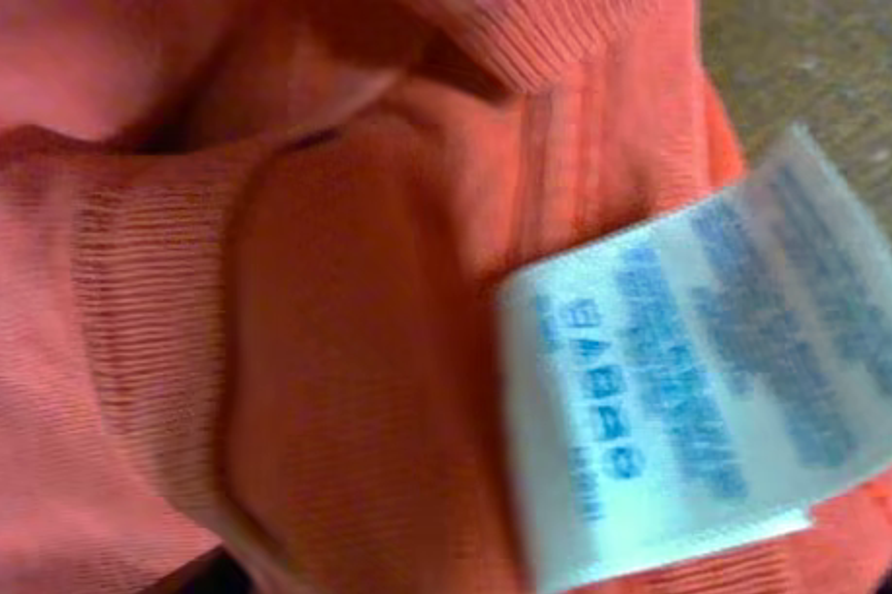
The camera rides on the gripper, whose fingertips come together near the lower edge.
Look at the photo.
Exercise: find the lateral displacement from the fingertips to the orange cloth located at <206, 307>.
Left: 38 millimeters
